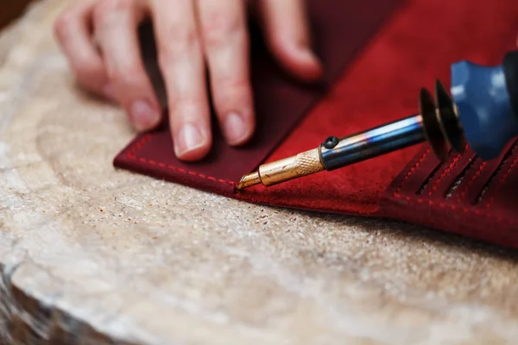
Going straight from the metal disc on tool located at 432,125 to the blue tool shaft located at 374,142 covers 24 millimetres.
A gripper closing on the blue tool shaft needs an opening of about 10 millimetres.
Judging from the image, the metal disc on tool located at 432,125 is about 26 millimetres long.
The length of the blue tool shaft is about 39 millimetres.
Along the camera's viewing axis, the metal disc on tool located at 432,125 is 310 millimetres out.
